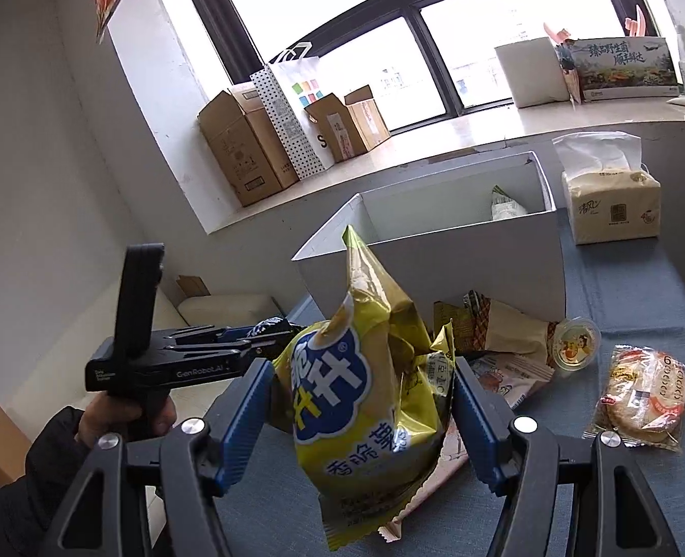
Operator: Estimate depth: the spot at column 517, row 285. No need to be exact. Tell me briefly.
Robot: 10 inches, roughly.
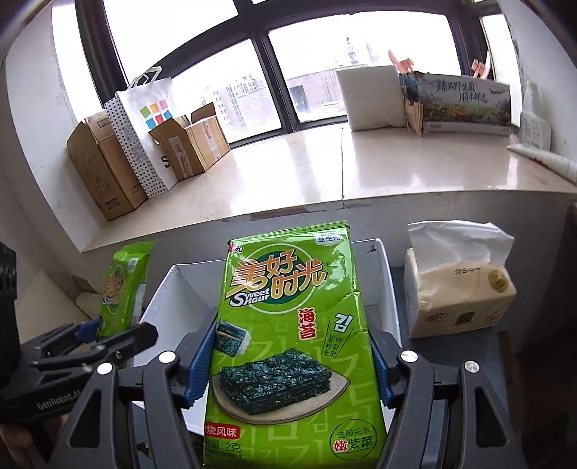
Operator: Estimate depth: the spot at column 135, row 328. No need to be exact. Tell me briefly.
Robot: 5 inches, roughly.
